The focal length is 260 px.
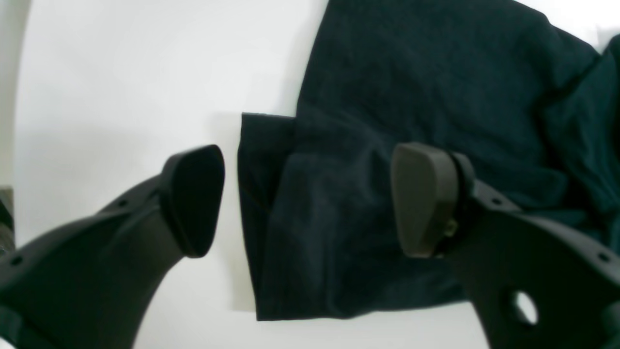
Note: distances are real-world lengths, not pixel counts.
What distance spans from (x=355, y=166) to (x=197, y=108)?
14.0 cm

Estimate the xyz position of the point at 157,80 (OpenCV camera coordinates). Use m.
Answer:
(-0.133, -0.081, 0.221)

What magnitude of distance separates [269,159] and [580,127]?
0.877ft

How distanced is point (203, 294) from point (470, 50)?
312mm

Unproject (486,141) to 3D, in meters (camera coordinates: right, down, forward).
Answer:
(0.148, -0.031, 0.227)

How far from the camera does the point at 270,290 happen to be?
0.203m

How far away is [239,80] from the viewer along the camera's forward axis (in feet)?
0.727

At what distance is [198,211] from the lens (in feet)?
0.286

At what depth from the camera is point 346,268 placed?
20.1 centimetres

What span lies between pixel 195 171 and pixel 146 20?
0.212 meters

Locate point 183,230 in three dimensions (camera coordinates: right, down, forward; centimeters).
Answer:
(-3.9, 1.6, 7.8)

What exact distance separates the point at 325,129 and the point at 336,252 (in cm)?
9.6

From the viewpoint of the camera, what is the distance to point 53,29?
8.64 inches

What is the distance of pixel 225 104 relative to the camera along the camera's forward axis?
0.222 m

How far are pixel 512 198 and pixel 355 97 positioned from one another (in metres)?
0.161

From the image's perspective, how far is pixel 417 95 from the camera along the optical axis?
22.4cm

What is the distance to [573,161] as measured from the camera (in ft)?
0.730

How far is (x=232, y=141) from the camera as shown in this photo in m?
0.223
